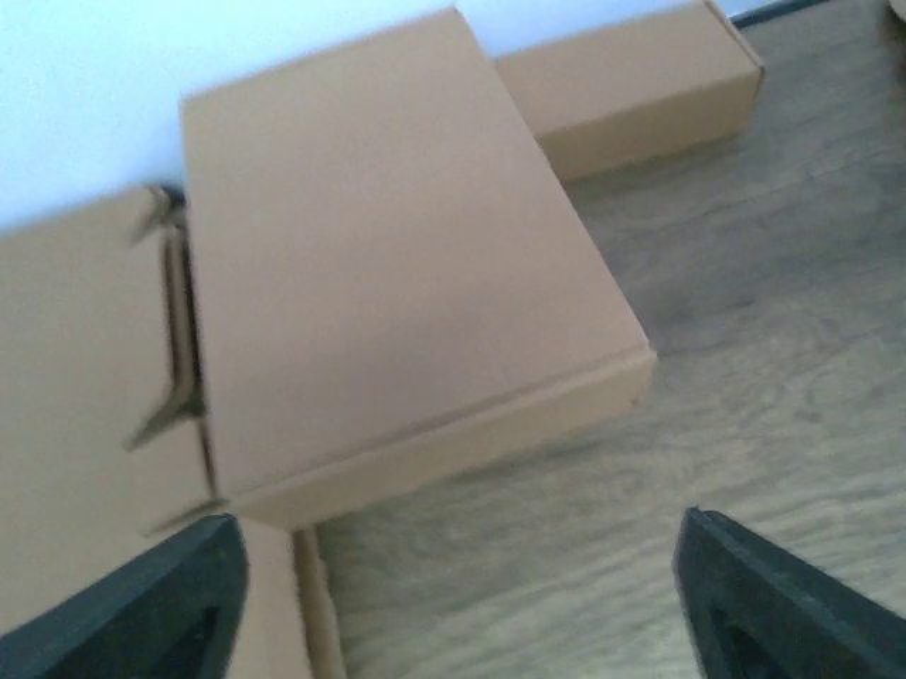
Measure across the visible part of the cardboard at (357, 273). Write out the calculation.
Physical size ≈ 18.2 cm
Edge pixels: (199, 327), (568, 202)
Apparent size = √((568 − 199)² + (327 − 202)²) = 390 px
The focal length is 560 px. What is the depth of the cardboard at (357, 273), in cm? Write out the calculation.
Distance from the camera = focal length × physical size / apparent size = 560 × 18.2 / 390 = 26.1 cm
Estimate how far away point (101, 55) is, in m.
0.39
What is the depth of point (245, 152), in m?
0.31
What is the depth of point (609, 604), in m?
0.29
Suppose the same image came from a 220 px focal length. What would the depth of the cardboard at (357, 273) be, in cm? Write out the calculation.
Distance from the camera = focal length × physical size / apparent size = 220 × 18.2 / 390 = 10.3 cm
